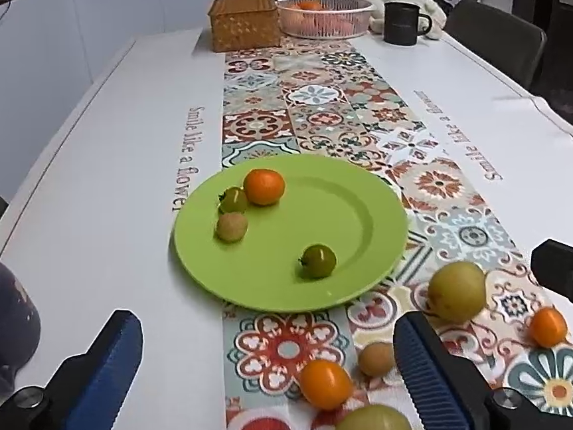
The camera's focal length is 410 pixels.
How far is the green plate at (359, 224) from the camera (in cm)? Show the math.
Physical span ≈ 21.7 cm
Edge pixels: (172, 225), (408, 240)
Apparent span = √((408 − 172)² + (240 − 225)²) = 236 px
Distance from the camera = focal length × physical span ÷ apparent span = 410 × 21.7 ÷ 236 = 37.7 cm
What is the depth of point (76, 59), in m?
1.693
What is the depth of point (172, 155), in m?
0.530
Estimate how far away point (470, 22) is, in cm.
86.8
